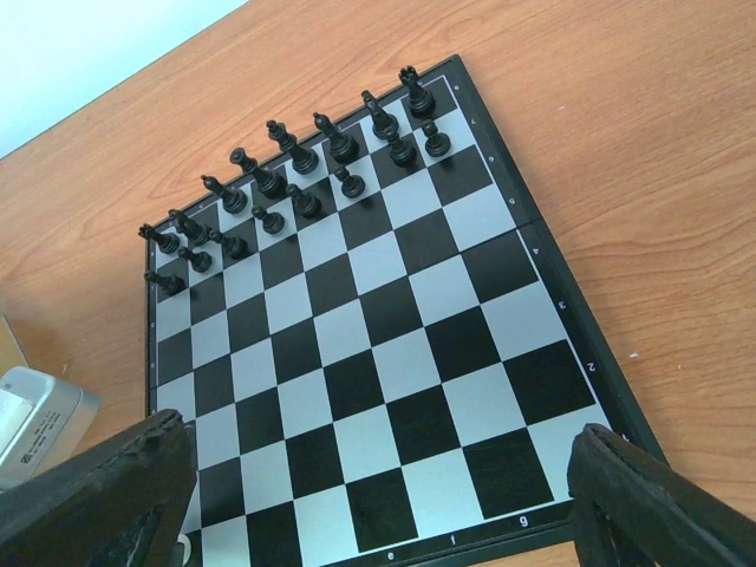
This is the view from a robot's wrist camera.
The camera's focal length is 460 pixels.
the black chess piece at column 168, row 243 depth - 35.2 centimetres
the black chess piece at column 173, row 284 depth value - 33.6 centimetres
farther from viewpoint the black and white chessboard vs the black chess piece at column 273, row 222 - the black chess piece
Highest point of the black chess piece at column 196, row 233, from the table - 4.4 centimetres
